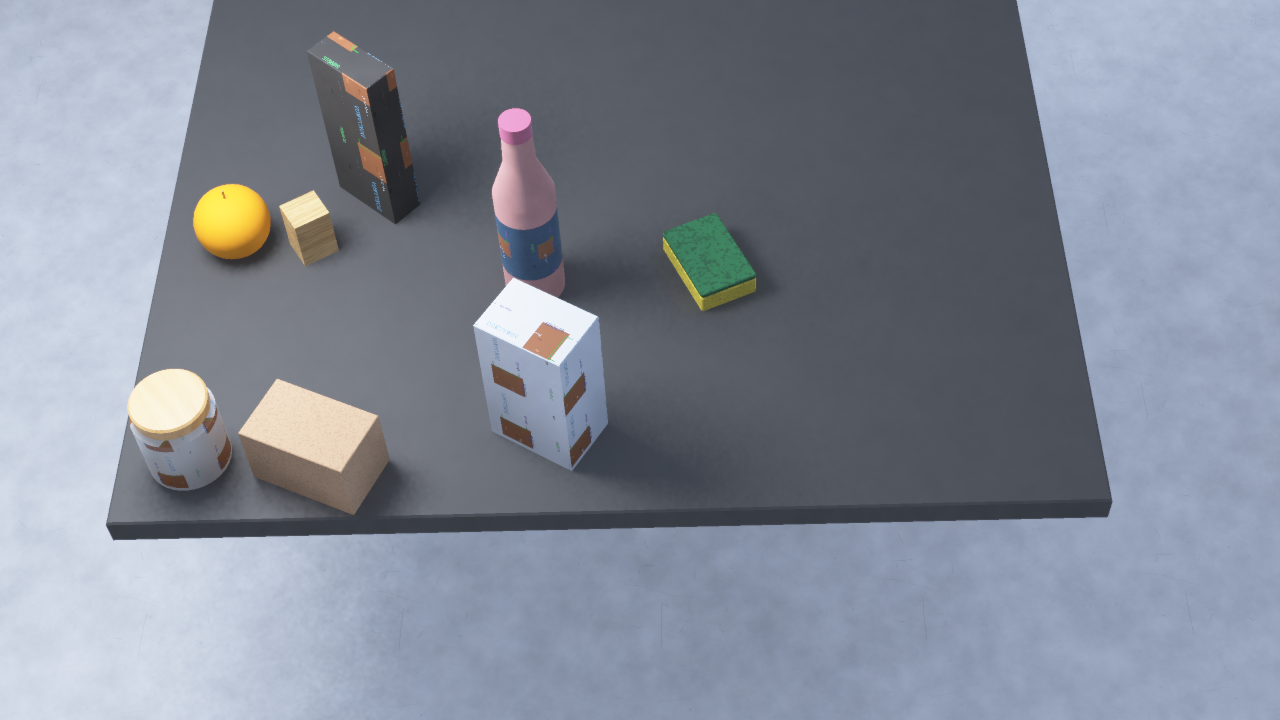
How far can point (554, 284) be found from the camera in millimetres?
1810

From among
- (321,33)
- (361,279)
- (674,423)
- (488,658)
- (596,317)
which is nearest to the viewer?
(596,317)

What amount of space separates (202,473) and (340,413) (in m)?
0.144

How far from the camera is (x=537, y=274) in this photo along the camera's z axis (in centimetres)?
178.5

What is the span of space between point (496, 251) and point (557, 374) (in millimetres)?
320

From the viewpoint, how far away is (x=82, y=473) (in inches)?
99.39

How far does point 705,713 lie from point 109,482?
2.920 feet

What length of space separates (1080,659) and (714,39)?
0.907 meters

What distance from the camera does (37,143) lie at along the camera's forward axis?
9.576 ft

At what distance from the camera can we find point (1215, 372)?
2.557 meters

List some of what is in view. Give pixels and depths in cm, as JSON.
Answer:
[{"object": "box", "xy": [315, 446], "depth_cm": 164.1}]

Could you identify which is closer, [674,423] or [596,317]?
[596,317]

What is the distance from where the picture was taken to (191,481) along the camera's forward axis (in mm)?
1686

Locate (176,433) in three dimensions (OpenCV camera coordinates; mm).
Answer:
(-414, 66, 1632)

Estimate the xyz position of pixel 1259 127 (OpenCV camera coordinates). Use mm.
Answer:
(963, -362, 2839)

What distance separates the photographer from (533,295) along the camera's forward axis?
162.0 centimetres

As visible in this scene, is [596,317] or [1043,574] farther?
[1043,574]

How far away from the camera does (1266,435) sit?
2489 millimetres
